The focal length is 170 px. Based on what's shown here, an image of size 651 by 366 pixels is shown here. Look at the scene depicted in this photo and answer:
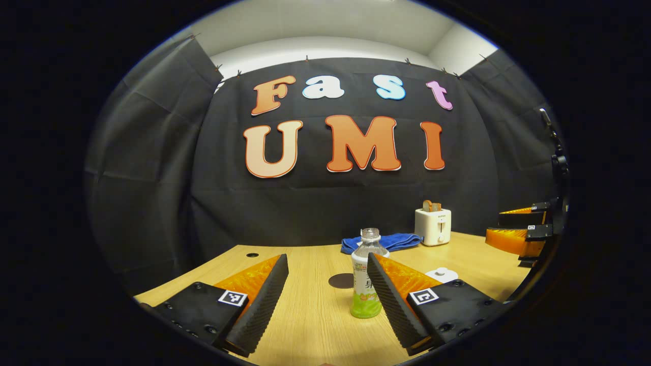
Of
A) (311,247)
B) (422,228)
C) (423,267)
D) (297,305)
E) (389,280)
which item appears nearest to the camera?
(389,280)

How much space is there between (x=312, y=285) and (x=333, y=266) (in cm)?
14.8

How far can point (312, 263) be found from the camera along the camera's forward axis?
52.0 cm

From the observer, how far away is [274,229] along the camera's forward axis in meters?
0.725

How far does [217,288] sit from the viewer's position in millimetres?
64

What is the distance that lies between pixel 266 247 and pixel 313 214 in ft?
0.976

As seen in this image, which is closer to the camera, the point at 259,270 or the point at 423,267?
the point at 259,270

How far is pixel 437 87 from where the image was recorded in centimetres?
69.0

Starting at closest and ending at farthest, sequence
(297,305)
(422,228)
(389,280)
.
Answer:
(389,280)
(297,305)
(422,228)

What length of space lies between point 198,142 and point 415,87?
1385 mm

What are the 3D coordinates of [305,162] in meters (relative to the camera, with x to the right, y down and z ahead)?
(-0.085, -0.124, 0.716)

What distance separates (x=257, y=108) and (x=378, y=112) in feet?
2.125

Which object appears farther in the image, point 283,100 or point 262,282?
point 283,100

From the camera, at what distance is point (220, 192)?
27.96 inches

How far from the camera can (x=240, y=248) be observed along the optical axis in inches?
25.44

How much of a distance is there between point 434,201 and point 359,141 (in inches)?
20.51

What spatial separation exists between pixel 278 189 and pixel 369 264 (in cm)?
64.3

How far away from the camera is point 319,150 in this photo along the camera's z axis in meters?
0.715

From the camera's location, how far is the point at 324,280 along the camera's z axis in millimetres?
386

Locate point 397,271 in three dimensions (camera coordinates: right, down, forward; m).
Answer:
(0.056, 0.074, 0.100)

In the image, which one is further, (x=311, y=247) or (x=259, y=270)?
(x=311, y=247)

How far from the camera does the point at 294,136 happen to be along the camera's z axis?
2.343 feet

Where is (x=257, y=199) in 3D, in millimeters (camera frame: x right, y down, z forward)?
(-321, 68, 719)
